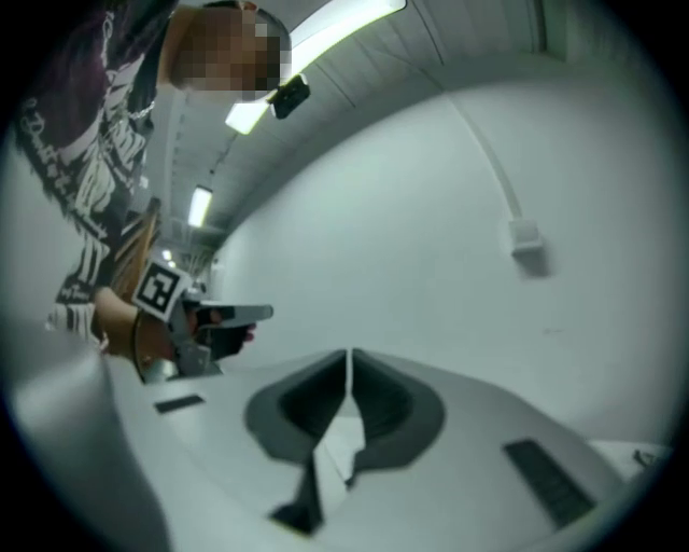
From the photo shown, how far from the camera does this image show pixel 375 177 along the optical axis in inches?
26.93

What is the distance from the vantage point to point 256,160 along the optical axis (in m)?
1.38

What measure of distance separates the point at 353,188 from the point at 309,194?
14.72 inches

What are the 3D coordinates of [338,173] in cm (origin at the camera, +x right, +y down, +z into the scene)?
(-5.1, -57.4, 85.0)

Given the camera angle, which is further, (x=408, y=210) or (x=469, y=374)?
(x=408, y=210)

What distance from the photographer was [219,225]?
2520 mm

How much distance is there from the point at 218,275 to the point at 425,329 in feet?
10.24

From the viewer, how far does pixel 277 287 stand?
3.380ft

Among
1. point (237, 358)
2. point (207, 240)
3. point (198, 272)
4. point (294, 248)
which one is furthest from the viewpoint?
point (198, 272)

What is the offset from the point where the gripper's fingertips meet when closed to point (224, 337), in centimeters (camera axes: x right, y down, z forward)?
(-18.7, 5.1, 10.3)

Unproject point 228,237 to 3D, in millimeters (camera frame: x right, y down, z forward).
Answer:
(-1976, -575, 2313)

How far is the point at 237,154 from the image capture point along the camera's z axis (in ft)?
4.14

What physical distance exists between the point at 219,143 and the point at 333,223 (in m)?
1.58

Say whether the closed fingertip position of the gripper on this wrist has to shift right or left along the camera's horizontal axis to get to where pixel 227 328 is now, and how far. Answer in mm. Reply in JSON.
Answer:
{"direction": "left", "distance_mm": 182}

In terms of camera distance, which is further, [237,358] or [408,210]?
[237,358]

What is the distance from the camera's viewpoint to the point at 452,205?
1.530ft

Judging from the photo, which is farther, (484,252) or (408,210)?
(408,210)

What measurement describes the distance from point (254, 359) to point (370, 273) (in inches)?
48.12

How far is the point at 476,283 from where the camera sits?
39.6 cm

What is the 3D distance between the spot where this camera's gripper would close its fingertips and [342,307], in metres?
0.58

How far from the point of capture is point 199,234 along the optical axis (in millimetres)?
2712

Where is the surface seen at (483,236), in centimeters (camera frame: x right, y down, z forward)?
(41.1, -10.7, 39.7)

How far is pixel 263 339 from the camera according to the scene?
41.91 inches

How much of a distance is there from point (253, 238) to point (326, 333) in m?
1.32

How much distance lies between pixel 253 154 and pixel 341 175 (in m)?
1.24

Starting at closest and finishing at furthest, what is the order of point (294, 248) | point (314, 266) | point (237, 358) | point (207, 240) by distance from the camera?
1. point (314, 266)
2. point (294, 248)
3. point (237, 358)
4. point (207, 240)

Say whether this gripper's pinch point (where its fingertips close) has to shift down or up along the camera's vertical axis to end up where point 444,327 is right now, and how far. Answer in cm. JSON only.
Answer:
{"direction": "down", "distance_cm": 11.2}
